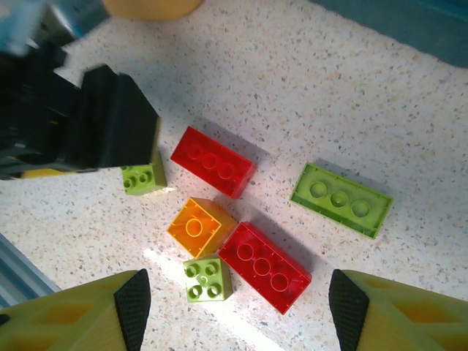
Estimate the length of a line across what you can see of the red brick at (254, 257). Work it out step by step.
Real size ≈ 6.3 cm
Edges: (230, 236), (299, 296)
Size in pixels = √((299 − 230)² + (296 − 236)²) = 91 px
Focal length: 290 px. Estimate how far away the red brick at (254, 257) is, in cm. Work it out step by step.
Depth = focal length × real size ÷ size in pixels = 290 × 6.3 ÷ 91 = 20.1 cm
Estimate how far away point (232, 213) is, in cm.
23.9
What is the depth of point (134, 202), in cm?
26.9
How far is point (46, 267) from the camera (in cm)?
29.3
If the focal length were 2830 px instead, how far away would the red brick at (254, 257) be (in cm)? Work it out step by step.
Depth = focal length × real size ÷ size in pixels = 2830 × 6.3 ÷ 91 = 195.9 cm
